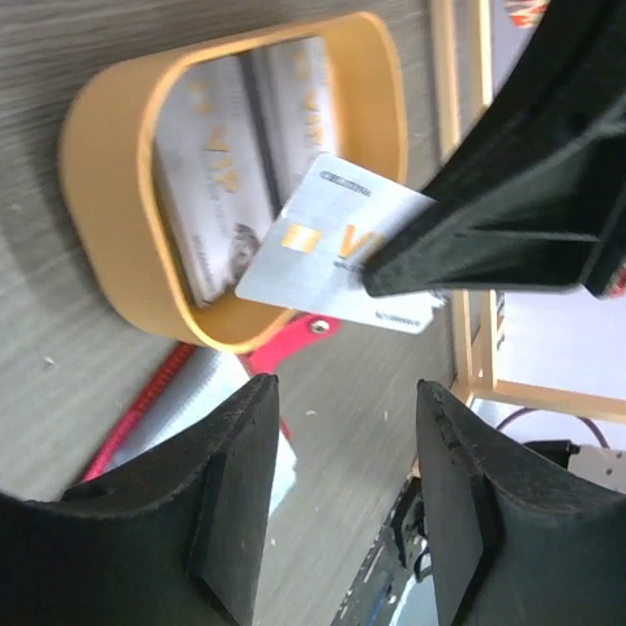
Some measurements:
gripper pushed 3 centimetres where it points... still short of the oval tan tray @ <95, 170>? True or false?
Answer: true
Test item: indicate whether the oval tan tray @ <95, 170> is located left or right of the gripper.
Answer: left
